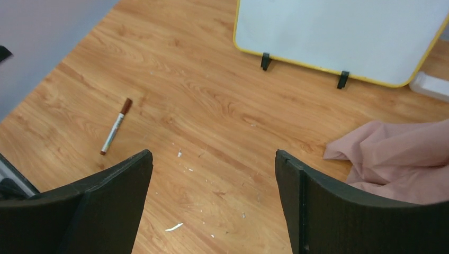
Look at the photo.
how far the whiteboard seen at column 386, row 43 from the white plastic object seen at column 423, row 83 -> approx. 4.3 inches
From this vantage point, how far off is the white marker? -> approx. 20.8 inches
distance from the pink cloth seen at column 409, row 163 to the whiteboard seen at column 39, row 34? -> approx. 33.2 inches
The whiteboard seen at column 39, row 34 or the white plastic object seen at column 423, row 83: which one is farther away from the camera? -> the whiteboard
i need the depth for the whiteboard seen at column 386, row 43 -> approx. 15.2 inches
